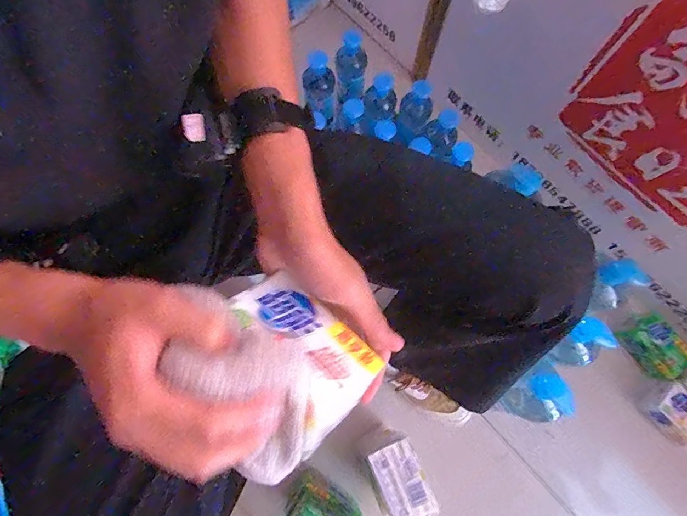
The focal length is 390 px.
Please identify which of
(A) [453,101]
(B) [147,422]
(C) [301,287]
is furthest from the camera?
(A) [453,101]

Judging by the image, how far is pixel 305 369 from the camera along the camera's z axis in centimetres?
23.9

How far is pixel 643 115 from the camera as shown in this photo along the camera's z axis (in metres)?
0.572

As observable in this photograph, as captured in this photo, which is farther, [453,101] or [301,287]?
[453,101]

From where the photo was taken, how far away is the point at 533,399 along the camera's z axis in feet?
1.999

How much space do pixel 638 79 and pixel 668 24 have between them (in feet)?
0.258

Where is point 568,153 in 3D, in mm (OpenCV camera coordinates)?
(423, -195, 725)

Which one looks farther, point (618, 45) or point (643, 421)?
point (643, 421)

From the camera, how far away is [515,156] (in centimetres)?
81.8

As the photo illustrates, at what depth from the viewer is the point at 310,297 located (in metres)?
0.299

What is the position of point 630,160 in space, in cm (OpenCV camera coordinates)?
(47.5, -16.1, 63.7)

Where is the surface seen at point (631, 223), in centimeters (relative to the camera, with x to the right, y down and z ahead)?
(53.2, -6.4, 71.1)

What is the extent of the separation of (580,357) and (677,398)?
27.5 cm

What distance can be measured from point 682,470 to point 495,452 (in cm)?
36.7

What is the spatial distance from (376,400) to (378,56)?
2.638 feet

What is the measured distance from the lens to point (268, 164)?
29.9cm

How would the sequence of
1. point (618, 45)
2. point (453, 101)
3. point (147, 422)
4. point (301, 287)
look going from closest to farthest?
point (147, 422) → point (301, 287) → point (618, 45) → point (453, 101)

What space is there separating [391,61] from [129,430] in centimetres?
96.4

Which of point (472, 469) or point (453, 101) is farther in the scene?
point (453, 101)

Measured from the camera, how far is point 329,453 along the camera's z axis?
724 mm

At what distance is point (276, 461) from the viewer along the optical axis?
271mm

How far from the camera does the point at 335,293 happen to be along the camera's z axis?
27.8 cm

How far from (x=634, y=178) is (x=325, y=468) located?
2.442 ft
